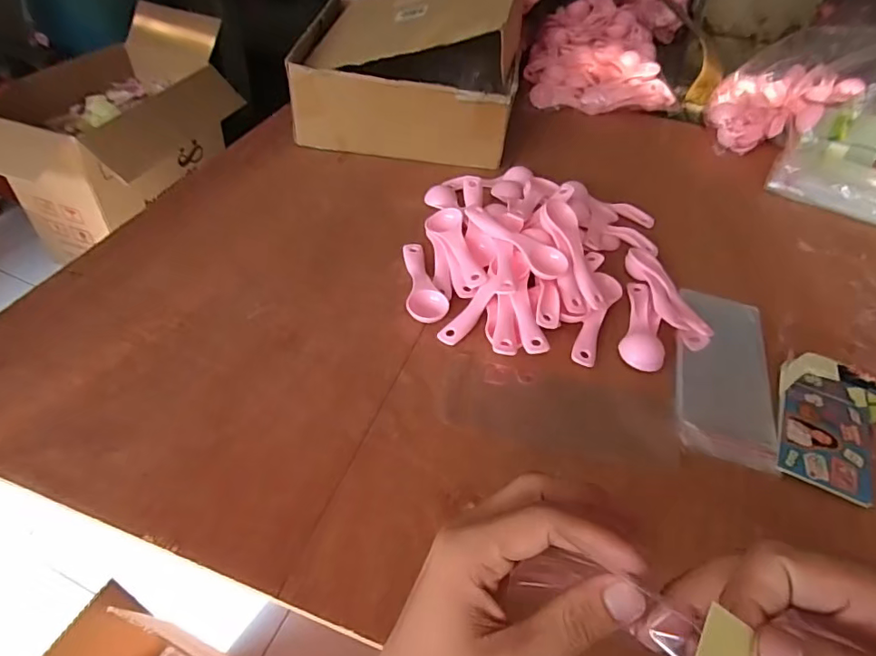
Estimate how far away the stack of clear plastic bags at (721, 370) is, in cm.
44.0
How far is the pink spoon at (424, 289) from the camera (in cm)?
48.5
